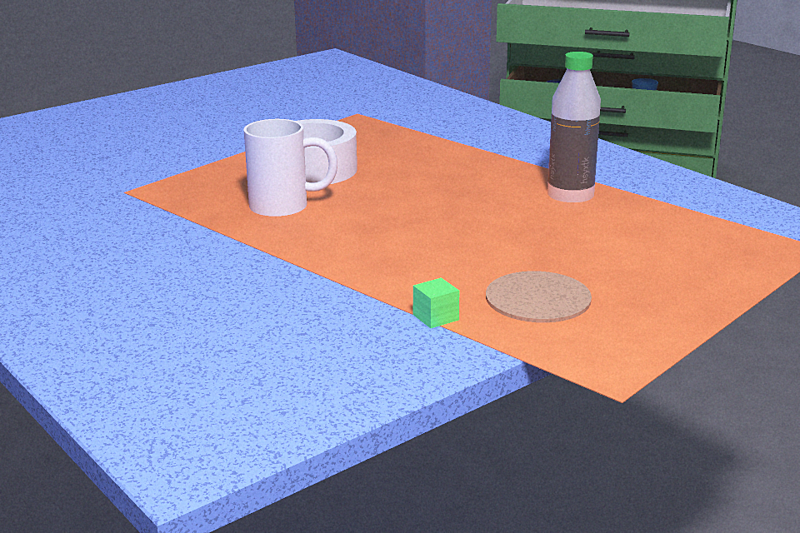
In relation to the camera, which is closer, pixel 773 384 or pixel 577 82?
pixel 577 82

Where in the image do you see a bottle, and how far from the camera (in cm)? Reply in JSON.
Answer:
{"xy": [574, 132], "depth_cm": 127.1}

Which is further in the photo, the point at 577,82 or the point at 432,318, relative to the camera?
the point at 577,82

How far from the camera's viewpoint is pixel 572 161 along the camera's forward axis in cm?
128.6

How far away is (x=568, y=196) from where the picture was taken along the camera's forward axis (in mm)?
1305

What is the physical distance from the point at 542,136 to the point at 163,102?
0.557m

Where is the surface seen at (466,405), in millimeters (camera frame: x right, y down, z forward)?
(56, 117, 962)

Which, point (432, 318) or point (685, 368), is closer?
point (432, 318)

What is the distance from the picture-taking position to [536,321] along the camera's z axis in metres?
1.050

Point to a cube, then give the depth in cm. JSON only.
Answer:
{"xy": [436, 302], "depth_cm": 103.3}

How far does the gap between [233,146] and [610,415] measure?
94.9 centimetres

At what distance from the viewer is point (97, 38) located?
458.1cm

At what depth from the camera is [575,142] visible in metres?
1.276

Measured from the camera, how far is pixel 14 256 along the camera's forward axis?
3.912 feet

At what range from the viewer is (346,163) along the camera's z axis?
137.0 centimetres

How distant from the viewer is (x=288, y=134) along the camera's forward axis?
130.0 cm

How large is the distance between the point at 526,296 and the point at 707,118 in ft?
6.202

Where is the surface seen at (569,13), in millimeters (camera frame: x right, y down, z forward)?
(408, -608, 2750)

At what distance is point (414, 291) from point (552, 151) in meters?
0.332
